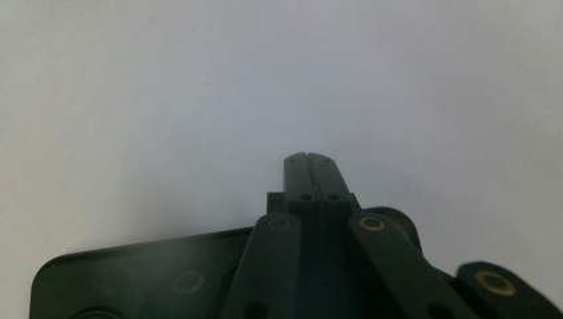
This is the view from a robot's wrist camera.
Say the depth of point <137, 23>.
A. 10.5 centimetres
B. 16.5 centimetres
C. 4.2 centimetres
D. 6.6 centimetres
B. 16.5 centimetres
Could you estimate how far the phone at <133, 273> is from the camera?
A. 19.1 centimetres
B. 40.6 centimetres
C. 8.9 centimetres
C. 8.9 centimetres
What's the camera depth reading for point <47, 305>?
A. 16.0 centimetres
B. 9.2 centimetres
B. 9.2 centimetres
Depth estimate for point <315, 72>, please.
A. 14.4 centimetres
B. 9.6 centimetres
A. 14.4 centimetres
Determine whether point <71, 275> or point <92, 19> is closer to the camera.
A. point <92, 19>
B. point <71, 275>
B. point <71, 275>
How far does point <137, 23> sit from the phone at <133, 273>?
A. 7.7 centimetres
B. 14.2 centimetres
B. 14.2 centimetres
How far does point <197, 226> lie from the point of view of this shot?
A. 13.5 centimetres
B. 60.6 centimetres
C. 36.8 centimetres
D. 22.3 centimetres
A. 13.5 centimetres
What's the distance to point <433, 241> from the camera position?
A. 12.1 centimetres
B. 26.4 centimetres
A. 12.1 centimetres
